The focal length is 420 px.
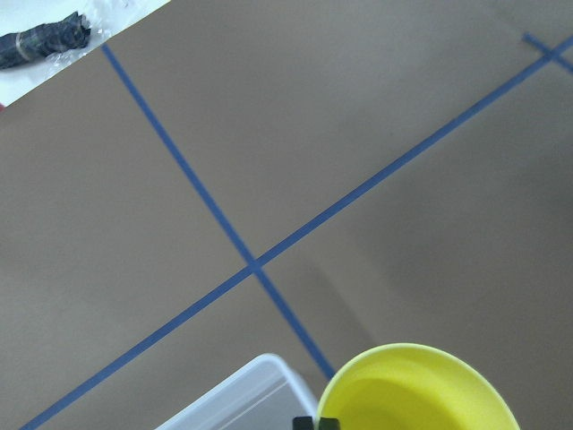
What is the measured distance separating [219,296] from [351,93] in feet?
0.879

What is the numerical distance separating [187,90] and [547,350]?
468 millimetres

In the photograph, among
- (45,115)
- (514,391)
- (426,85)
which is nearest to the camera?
(514,391)

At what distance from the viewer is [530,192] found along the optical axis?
0.400m

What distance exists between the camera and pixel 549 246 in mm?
379

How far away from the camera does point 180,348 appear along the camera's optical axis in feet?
1.320

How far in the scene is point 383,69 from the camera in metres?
0.480

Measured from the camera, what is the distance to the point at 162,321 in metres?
0.415

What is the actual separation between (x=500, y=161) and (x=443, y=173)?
0.056 meters

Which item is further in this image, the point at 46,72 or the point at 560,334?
the point at 46,72

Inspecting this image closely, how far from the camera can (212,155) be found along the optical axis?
1.562 feet

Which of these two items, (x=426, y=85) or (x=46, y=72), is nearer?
(x=426, y=85)

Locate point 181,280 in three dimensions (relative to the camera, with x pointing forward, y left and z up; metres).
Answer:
(0.427, 0.108, -0.065)

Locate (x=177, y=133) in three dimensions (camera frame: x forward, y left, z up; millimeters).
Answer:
(496, 130, 101)

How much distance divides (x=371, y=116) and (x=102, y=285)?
0.341 meters

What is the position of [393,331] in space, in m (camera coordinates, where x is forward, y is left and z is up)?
(0.376, -0.096, -0.102)

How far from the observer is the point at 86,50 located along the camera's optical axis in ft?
2.271

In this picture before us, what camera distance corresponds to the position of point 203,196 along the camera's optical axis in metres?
0.459

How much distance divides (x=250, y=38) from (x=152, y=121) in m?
0.162

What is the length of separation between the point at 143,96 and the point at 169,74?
0.043 m

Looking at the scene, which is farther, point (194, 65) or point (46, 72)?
point (46, 72)

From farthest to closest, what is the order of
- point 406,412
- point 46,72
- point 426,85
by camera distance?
point 46,72, point 426,85, point 406,412

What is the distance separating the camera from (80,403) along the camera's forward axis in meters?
0.399
